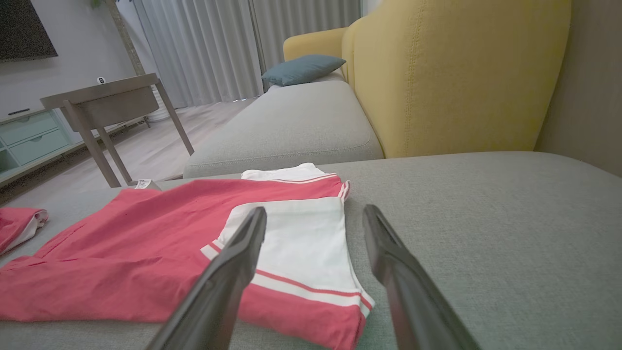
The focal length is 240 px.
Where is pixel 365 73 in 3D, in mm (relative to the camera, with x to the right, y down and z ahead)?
(208, -467, 914)

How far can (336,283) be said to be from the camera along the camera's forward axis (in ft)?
0.620

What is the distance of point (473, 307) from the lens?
176 millimetres

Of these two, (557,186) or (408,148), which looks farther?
(408,148)

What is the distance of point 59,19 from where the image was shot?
2166 millimetres

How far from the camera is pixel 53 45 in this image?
2117mm

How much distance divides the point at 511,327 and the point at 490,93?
1.468 feet

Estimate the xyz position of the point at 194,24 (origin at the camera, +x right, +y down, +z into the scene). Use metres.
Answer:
(-1.619, -2.365, 3.233)

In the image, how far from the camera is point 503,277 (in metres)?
0.192

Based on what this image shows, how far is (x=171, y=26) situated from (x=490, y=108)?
13.907ft

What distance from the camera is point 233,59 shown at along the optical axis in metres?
3.426

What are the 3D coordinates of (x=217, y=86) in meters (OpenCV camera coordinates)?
(-1.447, -1.668, 3.654)

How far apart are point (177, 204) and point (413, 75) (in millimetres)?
473

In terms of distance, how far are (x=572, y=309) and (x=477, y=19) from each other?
450 mm

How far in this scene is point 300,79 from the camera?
5.112ft

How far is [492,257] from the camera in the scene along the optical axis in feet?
0.689

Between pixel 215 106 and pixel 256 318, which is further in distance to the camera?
pixel 215 106

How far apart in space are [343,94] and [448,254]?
1.011 meters

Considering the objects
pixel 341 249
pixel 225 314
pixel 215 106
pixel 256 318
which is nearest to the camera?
pixel 225 314

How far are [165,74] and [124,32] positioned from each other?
823mm

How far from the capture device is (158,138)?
235.2 cm

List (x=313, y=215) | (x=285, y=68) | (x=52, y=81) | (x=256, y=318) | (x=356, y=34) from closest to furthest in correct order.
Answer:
1. (x=256, y=318)
2. (x=313, y=215)
3. (x=356, y=34)
4. (x=285, y=68)
5. (x=52, y=81)

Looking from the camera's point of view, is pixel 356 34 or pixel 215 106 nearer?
pixel 356 34
